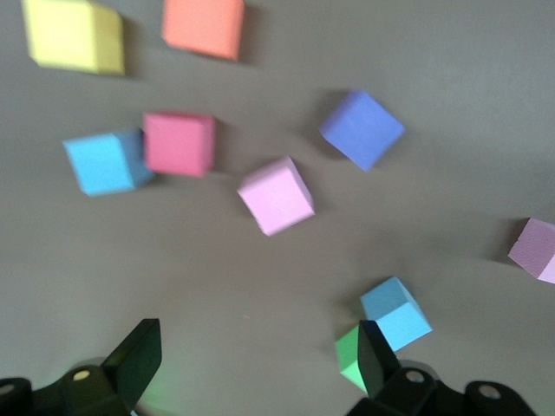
Q1. Of two statements, 'the light blue block at (390, 305) is left of the centre' and 'the light blue block at (390, 305) is right of the centre', which is true, the second or the first?
A1. the second

Q2. Using top-left origin pixel coordinates, which of the light blue block at (390, 305) or the pale pink block at (274, 192) has the maximum vertical coordinate?
A2. the light blue block

Q3. Assuming the lens faces north, is the pale pink block at (274, 192) east or west of the light blue block at (390, 305)?
A3. west

Q4. If the purple block at (532, 251) were nudged slightly to the right in the image, would the gap between it and the pale pink block at (274, 192) in the photo shrink?
A4. no

Q5. Would the horizontal pixel coordinate of the centre be larger than that of the purple block at (532, 251)?
A5. no

Q6. In a coordinate system for this image where y increases upward, would the pale pink block at (274, 192) get a lower y value than the light blue block at (390, 305)?
A6. no

